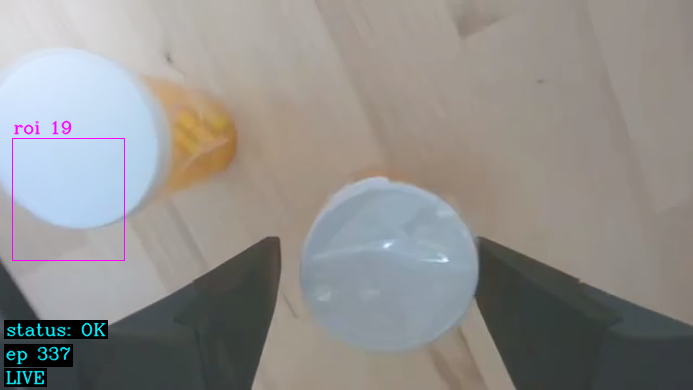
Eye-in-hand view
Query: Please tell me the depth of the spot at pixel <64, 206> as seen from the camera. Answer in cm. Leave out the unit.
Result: 8.7
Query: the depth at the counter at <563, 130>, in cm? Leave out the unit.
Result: 14.2
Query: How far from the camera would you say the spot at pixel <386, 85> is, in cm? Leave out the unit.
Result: 14.3
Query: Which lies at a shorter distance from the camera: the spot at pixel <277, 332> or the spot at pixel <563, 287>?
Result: spot at pixel <563, 287>
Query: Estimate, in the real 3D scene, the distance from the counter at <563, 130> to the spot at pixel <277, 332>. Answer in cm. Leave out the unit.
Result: 15.3
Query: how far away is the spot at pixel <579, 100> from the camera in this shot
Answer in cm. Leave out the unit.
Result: 14.0
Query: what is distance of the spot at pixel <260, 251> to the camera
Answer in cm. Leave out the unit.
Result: 9.4
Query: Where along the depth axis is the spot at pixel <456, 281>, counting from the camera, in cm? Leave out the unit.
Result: 8.5
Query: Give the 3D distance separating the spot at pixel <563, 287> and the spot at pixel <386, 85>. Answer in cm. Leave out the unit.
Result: 9.9
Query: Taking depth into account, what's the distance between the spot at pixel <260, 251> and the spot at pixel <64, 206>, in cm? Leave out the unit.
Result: 5.0
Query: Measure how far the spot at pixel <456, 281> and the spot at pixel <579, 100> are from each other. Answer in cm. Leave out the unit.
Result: 10.6
